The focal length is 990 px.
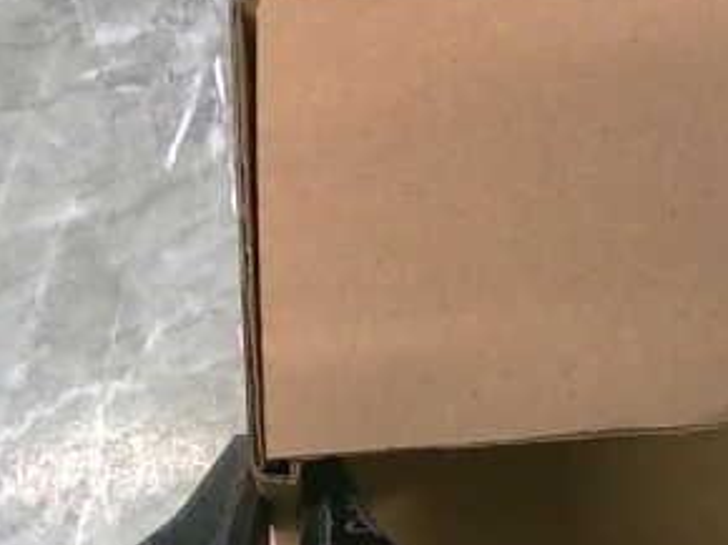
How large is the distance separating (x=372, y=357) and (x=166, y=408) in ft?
0.343

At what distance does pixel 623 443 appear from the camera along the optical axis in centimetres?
21.4

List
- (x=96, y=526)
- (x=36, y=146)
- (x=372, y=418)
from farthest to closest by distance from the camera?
1. (x=36, y=146)
2. (x=96, y=526)
3. (x=372, y=418)

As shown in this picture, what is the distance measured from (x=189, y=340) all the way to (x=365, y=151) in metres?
0.096

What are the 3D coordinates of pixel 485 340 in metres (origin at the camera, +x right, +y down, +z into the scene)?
(0.014, 0.008, 0.114)

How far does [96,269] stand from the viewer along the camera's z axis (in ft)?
0.706

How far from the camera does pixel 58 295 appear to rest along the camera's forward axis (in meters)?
0.213

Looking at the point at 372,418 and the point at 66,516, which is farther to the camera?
the point at 66,516

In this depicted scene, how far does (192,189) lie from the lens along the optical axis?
0.222 meters

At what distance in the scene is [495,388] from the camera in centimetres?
11.1

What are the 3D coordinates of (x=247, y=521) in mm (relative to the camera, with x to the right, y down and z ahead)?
(-13, 28, 107)

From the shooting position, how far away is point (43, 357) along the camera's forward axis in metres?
0.209

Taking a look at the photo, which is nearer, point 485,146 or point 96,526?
point 485,146

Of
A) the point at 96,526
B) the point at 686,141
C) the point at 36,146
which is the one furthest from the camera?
the point at 36,146

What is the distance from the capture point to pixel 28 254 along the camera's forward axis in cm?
21.6

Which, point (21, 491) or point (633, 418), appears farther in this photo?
point (21, 491)

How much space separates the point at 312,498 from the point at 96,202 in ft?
0.407

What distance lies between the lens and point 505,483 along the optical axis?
0.211 meters

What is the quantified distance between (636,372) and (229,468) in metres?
0.053

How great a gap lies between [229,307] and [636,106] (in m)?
0.109

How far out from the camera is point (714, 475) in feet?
0.696

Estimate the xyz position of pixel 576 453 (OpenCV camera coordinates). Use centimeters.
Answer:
(4.6, 4.0, 21.3)

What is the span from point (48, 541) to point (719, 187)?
5.77 inches
